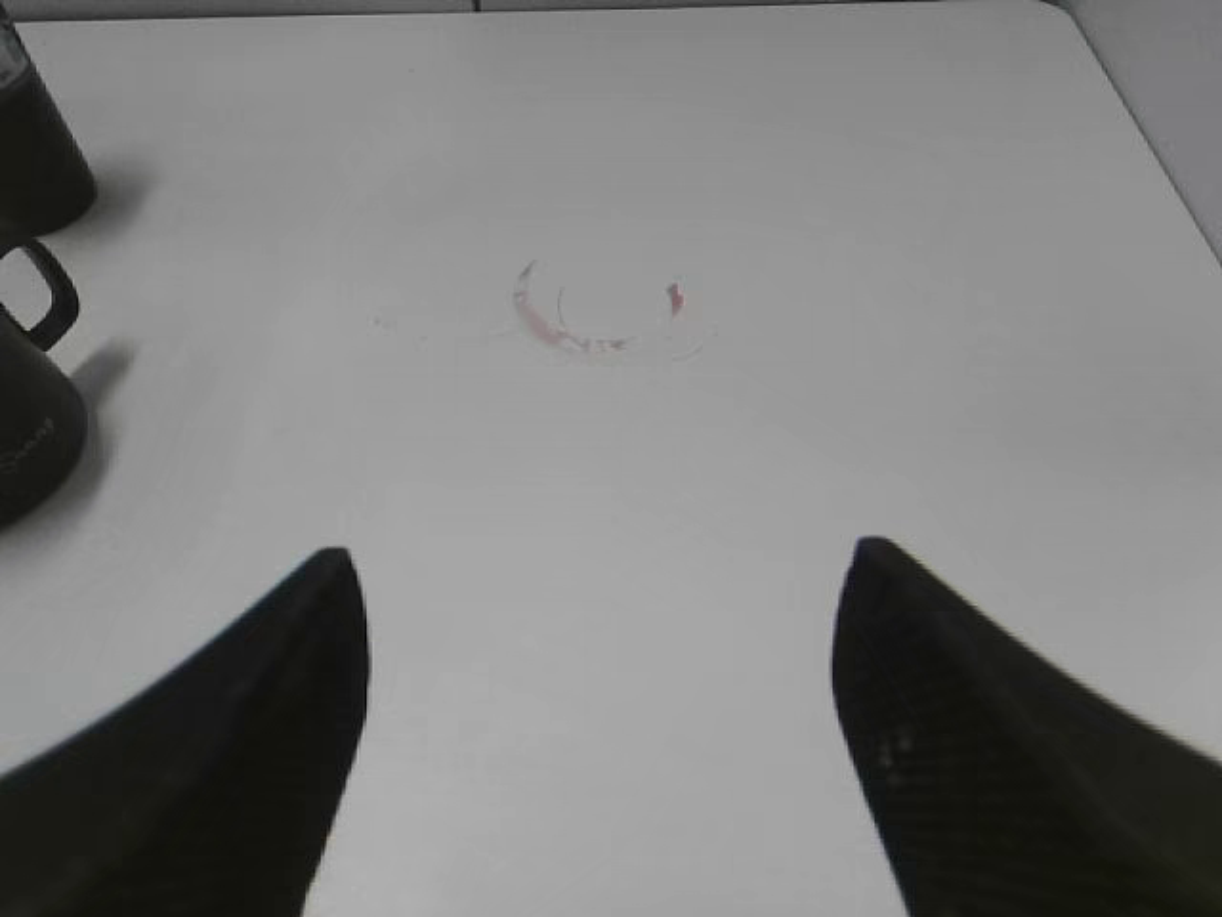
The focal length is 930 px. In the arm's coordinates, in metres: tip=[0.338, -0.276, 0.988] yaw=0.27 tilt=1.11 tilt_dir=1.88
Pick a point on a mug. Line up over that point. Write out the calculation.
Mug: pixel (44, 419)
Going straight down, the gripper lands: below the image
Gap right in the image ≈ -0.230 m
Gap up in the image ≈ 0.184 m
Image right, in the arm's axes = (cos(yaw), sin(yaw)) = (cos(0.27), sin(0.27)) = (0.964, 0.267)
Image up, in the arm's axes = (-sin(yaw), cos(yaw)) = (-0.267, 0.964)
Move = gap right · image right + gap up · image up = -0.230 · (0.964, 0.267) + 0.184 · (-0.267, 0.964) = (-0.271, 0.116) m
New position = tip + move = (0.338, -0.276) + (-0.271, 0.116) = (0.067, -0.160) m
Length of the move = √((-0.271)² + 0.116²) = 0.295 m
Lined up before moving (within 0.02 m)? 0.295 ≥ 0.02, so no
